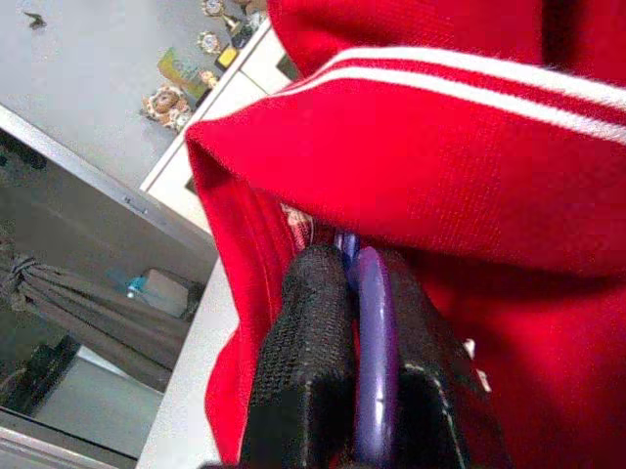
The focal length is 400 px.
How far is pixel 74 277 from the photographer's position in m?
1.106

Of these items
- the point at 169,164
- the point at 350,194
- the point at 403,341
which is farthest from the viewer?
the point at 169,164

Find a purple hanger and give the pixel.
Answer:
(375, 352)

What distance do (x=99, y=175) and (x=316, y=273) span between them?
4.206 feet

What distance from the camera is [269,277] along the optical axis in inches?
4.57

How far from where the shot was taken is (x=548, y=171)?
7.1 cm

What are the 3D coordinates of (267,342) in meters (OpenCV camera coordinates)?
(-0.008, 0.018, 0.066)

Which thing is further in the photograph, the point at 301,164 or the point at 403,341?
the point at 301,164

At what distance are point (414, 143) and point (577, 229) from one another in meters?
0.036

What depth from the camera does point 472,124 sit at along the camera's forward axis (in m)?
0.071

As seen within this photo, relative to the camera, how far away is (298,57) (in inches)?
4.55

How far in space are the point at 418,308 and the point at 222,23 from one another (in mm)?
1279

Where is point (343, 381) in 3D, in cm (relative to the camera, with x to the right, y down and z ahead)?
(0.4, 2.1, 5.7)

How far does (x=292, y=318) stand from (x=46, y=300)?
125.3 cm

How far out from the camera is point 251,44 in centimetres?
96.3

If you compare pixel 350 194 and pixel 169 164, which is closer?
pixel 350 194

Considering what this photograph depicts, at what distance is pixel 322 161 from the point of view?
87 millimetres

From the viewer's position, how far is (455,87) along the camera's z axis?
72 millimetres
